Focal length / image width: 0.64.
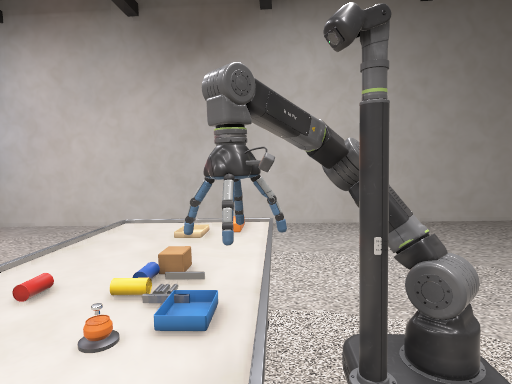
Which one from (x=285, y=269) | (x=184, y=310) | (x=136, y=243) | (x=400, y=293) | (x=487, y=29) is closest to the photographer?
(x=184, y=310)

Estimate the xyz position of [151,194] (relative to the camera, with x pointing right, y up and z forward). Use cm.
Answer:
(-229.5, -5.5, 732.8)

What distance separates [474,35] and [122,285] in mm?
8077

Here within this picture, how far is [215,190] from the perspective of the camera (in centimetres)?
723.3

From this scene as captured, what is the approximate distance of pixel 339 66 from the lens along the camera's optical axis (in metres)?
6.86

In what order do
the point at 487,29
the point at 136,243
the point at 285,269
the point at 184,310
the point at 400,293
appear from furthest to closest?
the point at 487,29, the point at 285,269, the point at 400,293, the point at 136,243, the point at 184,310

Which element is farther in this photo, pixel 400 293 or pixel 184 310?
pixel 400 293

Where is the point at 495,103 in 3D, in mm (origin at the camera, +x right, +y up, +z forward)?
(4835, 1787, 6736)

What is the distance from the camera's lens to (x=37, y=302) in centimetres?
115.1

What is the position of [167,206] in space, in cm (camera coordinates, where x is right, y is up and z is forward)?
(-194.4, -31.8, 732.8)

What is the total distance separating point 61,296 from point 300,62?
6.67 meters

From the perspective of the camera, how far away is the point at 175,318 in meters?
0.92

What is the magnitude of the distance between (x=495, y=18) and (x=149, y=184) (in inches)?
308.10

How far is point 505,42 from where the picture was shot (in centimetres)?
663.0

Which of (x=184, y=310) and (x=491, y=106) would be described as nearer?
(x=184, y=310)

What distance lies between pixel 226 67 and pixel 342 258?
13.890ft

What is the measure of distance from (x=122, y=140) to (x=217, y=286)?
6772 millimetres

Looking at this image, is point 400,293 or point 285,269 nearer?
point 400,293

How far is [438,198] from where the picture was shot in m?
6.96

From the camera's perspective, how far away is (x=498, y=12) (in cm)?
659.3

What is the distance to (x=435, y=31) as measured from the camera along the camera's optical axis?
6.69m

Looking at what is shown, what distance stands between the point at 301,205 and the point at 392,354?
6431 mm

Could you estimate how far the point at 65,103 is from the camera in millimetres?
7276
